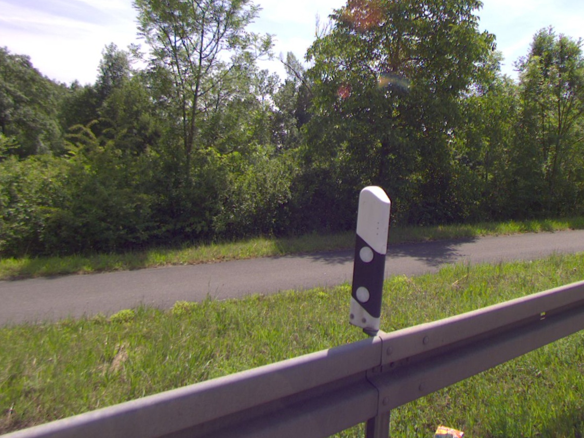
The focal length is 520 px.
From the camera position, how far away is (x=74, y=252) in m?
9.55

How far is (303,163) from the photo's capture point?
39.5 ft

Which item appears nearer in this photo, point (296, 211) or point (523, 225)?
point (296, 211)

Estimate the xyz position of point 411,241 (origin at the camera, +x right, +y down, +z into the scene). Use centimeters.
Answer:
(240, 44, 1029)

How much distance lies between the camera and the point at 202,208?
10.4 m

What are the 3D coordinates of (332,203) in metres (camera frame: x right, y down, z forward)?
(0.99, -0.35, 12.44)

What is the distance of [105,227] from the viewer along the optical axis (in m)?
9.48

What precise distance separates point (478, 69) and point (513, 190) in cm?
383

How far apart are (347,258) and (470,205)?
21.3 feet

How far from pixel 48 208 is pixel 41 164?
7.08 feet

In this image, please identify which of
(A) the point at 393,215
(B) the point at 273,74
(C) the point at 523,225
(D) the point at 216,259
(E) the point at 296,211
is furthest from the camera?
(B) the point at 273,74

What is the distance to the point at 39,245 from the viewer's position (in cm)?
920

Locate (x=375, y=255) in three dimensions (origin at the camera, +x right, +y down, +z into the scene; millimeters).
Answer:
(1452, 596, 8915)

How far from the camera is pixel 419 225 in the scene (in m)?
12.9

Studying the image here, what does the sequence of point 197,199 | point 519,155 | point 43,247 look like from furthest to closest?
point 519,155, point 197,199, point 43,247

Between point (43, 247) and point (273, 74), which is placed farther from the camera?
point (273, 74)

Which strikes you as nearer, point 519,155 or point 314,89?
point 314,89

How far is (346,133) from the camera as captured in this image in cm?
1196

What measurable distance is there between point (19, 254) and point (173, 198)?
2.72 m

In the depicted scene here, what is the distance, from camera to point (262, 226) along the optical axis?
11285 mm

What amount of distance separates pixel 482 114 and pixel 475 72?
113 centimetres

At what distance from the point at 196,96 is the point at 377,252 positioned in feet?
14.3

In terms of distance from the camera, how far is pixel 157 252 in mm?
8813
